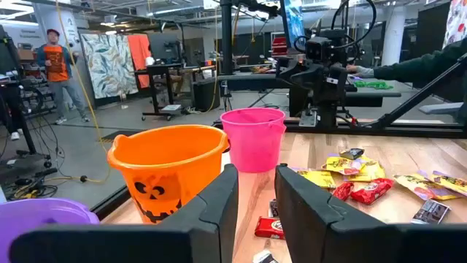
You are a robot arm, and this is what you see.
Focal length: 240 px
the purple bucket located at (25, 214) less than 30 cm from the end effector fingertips yes
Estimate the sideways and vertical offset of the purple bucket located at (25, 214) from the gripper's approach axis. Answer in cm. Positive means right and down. [-19.9, 8.4]
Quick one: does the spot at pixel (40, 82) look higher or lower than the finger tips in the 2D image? higher
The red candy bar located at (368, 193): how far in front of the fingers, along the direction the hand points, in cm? 23.5
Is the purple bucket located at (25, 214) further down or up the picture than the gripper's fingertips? down
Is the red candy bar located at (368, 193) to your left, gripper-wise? no
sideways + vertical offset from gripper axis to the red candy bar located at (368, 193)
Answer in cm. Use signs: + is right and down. [20.9, 17.0]
